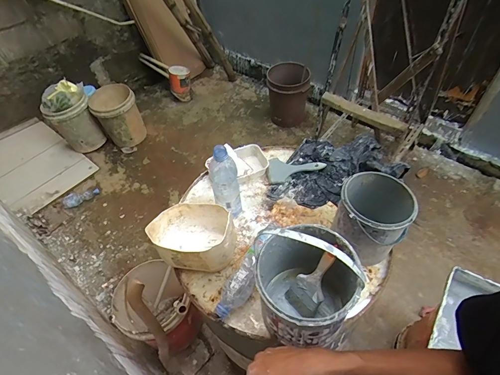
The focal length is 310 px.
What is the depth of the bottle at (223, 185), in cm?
75.8
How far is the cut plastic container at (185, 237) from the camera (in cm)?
72.8
